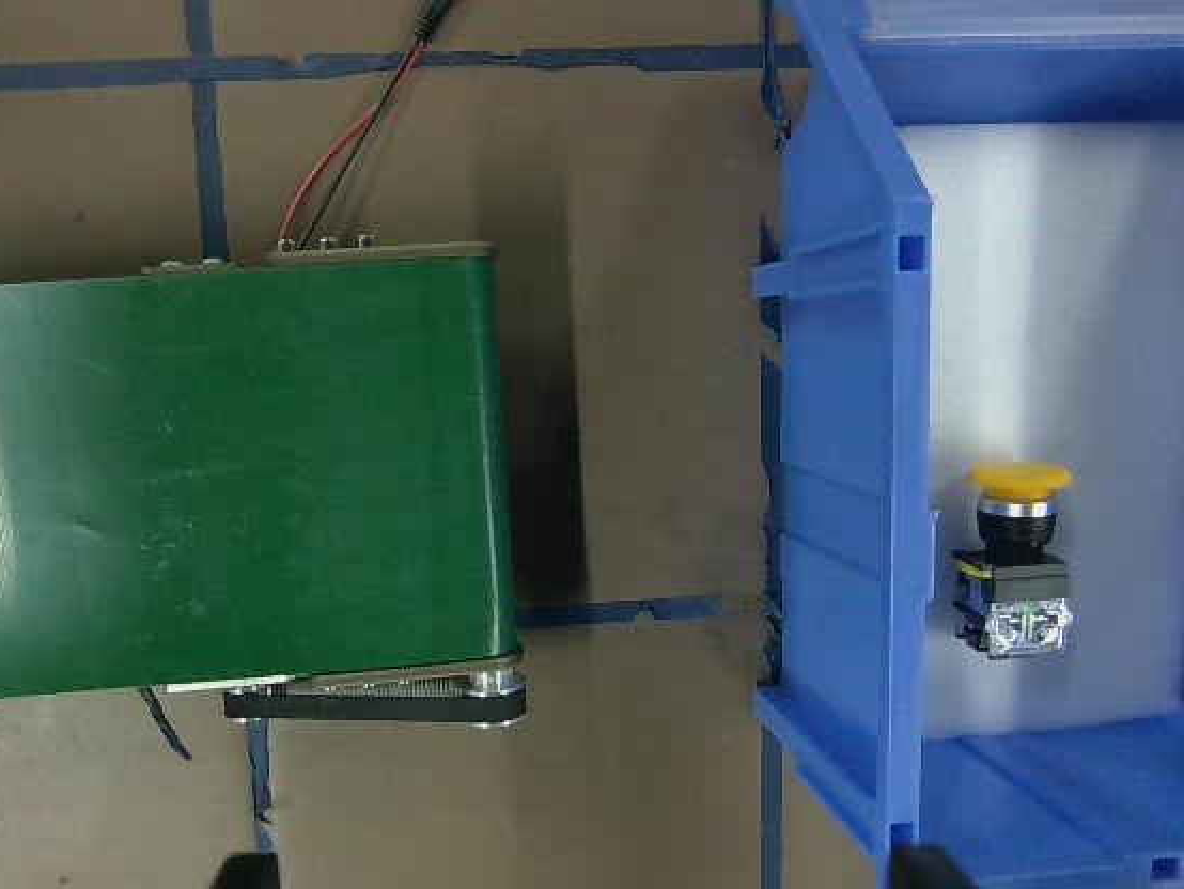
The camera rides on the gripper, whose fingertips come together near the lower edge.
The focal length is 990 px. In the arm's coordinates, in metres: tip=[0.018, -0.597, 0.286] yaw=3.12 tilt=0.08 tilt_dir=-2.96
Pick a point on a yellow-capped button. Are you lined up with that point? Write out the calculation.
Yellow-capped button: pixel (1016, 481)
Where the gripper would land: (495, 610)
Error right in the image ≈ 0.214 m
Error up in the image ≈ 0.042 m
Image right, in the arm's axes = (cos(yaw), sin(yaw)) = (cos(3.12), sin(3.12)) = (-1.000, 0.022)
Image up, in the arm's axes = (-sin(yaw), cos(yaw)) = (-0.022, -1.000)
Move = error right × image right + error up × image up = 0.214 × (-1.000, 0.022) + 0.042 × (-0.022, -1.000) = (-0.215, -0.037) m
New position = tip + move = (0.018, -0.597) + (-0.215, -0.037) = (-0.197, -0.634) m
Length of the move = √((-0.215)² + (-0.037)²) = 0.218 m
Lined up (within 0.02 m)? 0.218 ≥ 0.02, so no
